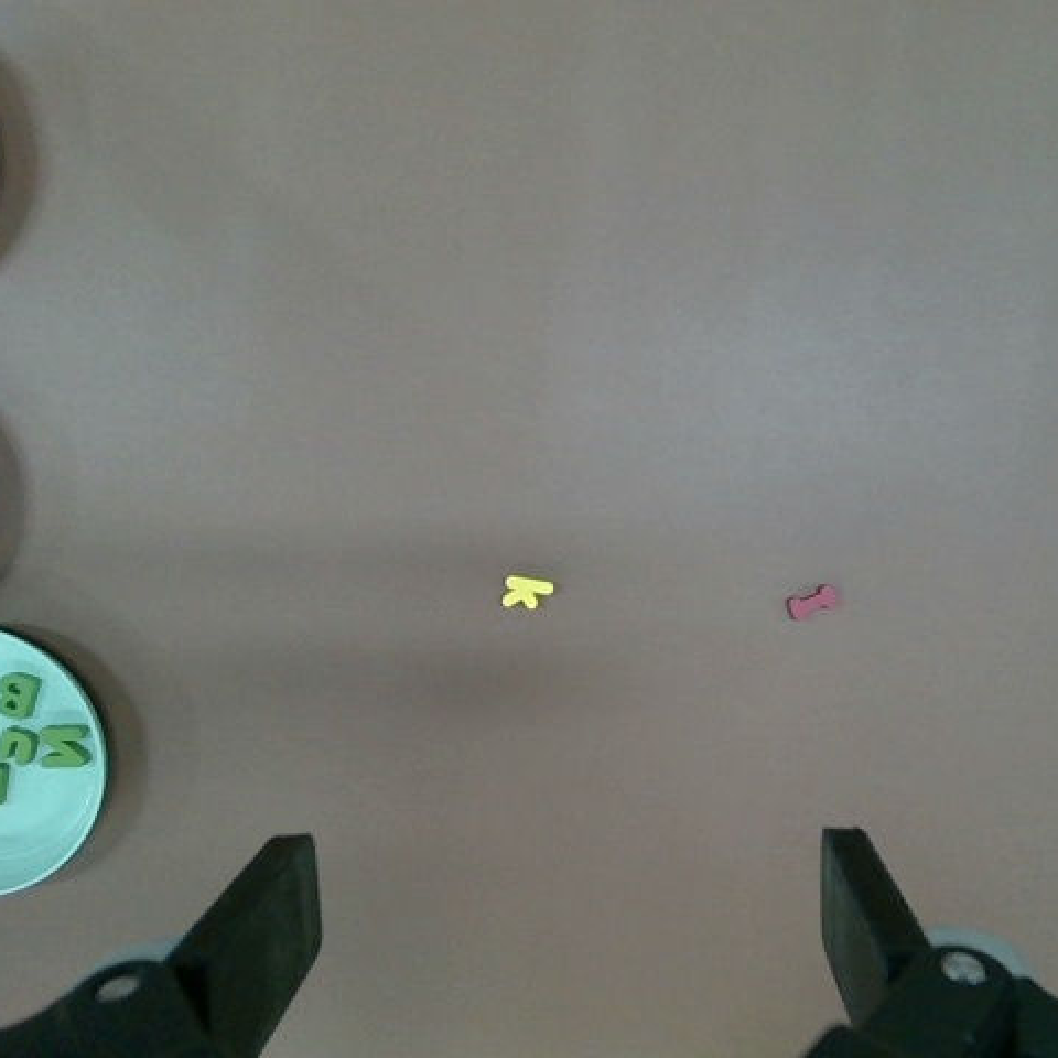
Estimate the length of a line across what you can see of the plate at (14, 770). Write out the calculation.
Real span ≈ 18.4 cm
Edge pixels: (13, 635), (13, 891)
Span in pixels = 891 − 635 = 256 px
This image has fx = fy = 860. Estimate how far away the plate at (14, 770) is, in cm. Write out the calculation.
Depth = focal length × real span / span in pixels = 860 × 18.4 / 256 = 61.8 cm
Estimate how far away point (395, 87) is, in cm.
57.1
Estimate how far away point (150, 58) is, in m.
0.571
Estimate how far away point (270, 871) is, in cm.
13.1
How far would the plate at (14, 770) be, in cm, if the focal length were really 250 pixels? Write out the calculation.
Depth = focal length × real span / span in pixels = 250 × 18.4 / 256 = 18.0 cm
